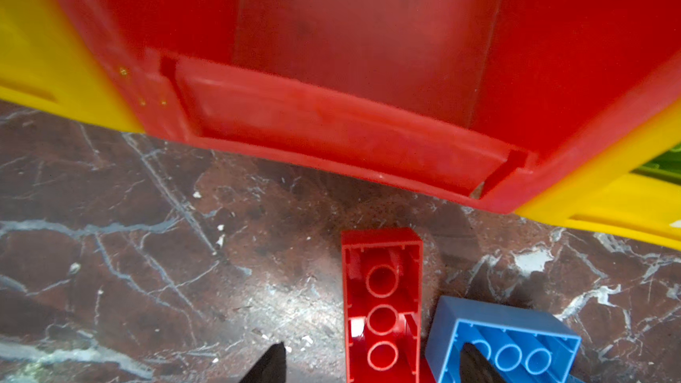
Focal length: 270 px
(1) Hand placement for shoving the blue brick at pixel x=507, y=342 away from the gripper: right or left side of it, from the camera's view?
(A) left
(B) right
Solution: (A) left
(2) Would an arrow drawn from the gripper pointing away from the blue brick at pixel x=507, y=342 aim to the right or left?
(A) left
(B) right
Solution: (A) left
